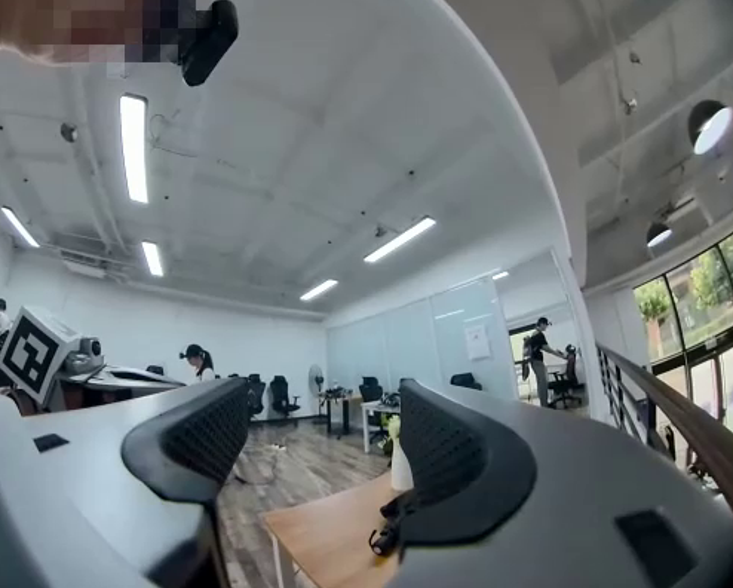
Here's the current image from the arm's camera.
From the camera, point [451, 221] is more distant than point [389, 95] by 2.06 metres.
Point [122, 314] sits 3.11 metres from the camera.
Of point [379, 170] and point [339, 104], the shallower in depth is point [339, 104].
